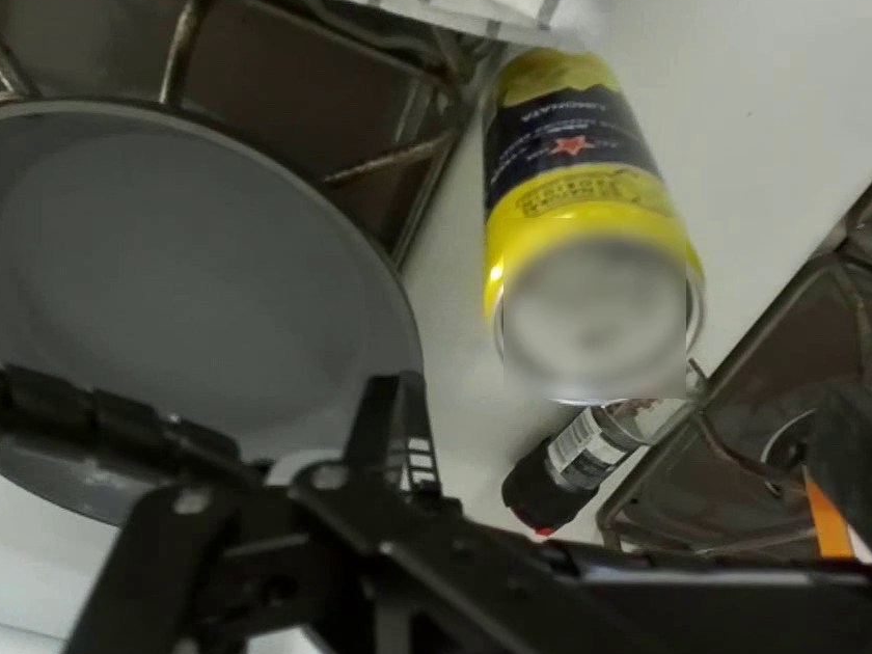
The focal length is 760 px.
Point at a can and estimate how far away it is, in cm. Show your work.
Location: (594, 266)
Opposite edges: (486, 226), (684, 227)
Apparent size = sqrt((684 - 486)^2 + (227 - 226)^2) = 198 px
Real size: about 5.2 cm
Distance = focal length * real size / apparent size = 760 * 5.2 / 198 = 20.0 cm
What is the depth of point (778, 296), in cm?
35.4
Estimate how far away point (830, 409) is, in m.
0.151
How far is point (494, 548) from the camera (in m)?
0.092
